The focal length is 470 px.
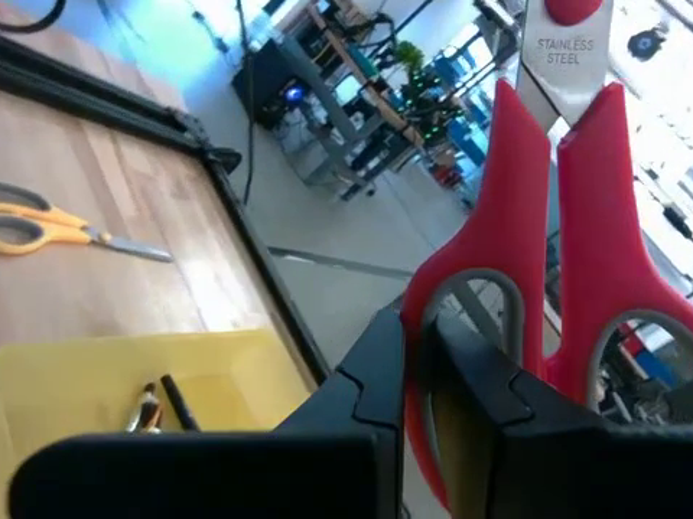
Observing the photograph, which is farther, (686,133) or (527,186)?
(686,133)

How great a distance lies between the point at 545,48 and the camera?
99 mm

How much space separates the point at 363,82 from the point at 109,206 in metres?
3.114

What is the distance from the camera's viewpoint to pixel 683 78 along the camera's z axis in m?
3.733

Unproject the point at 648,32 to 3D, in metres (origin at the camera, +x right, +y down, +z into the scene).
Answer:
(2.670, -2.010, 3.925)

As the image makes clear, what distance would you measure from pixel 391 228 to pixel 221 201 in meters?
3.844

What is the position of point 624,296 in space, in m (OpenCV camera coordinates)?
(0.057, 0.008, 0.092)

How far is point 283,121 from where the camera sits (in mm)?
3734

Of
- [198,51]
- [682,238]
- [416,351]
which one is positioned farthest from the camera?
[682,238]

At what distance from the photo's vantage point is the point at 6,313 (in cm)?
36.4

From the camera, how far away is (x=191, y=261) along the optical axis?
56.7cm

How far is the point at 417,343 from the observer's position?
94 mm

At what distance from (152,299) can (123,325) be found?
0.052 metres

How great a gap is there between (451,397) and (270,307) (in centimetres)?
56.9

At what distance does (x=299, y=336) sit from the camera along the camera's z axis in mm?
622

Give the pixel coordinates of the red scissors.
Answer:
(555, 274)

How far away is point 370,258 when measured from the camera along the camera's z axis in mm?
3601

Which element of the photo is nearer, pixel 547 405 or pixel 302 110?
pixel 547 405
